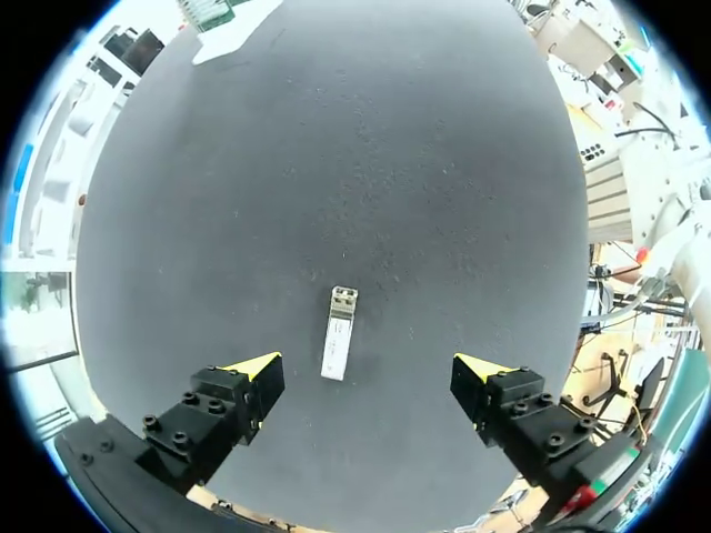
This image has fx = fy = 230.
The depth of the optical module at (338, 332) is 13 centimetres.
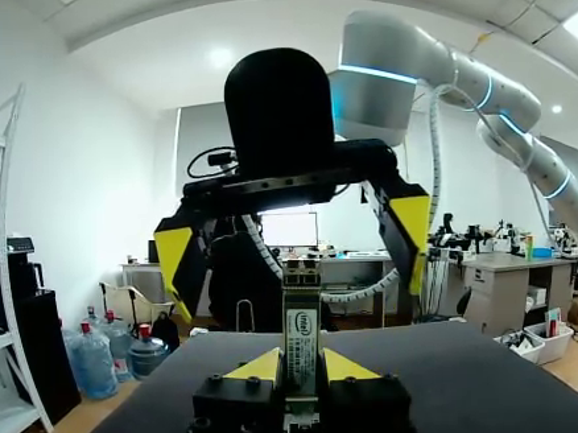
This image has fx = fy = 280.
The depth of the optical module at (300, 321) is 10 centimetres.
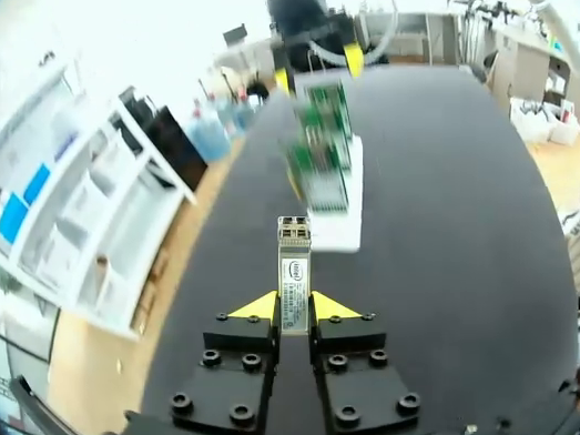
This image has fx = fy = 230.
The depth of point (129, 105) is 126 centimetres.
